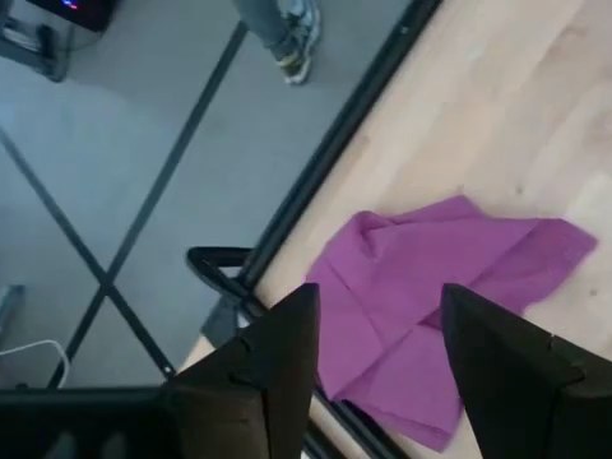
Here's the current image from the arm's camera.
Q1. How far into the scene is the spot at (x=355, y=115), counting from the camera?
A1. 41.8 centimeters.

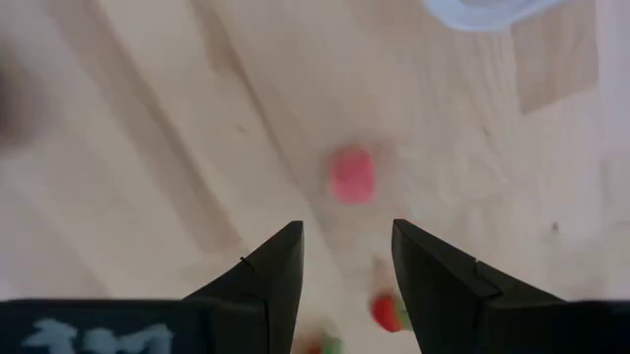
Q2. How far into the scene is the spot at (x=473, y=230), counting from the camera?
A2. 22.3 centimeters.

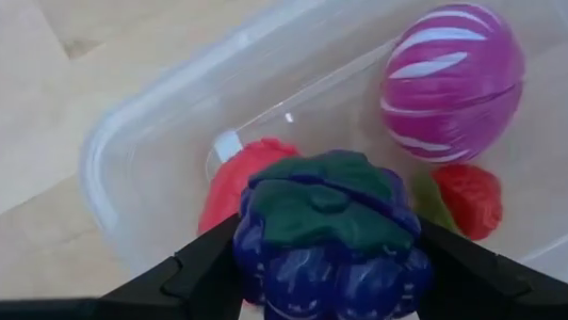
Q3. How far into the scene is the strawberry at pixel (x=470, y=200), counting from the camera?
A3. 12.6 centimeters.

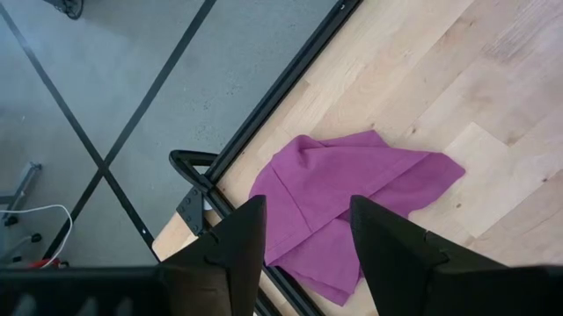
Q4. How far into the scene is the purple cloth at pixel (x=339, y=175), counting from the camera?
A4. 35.8 centimeters.

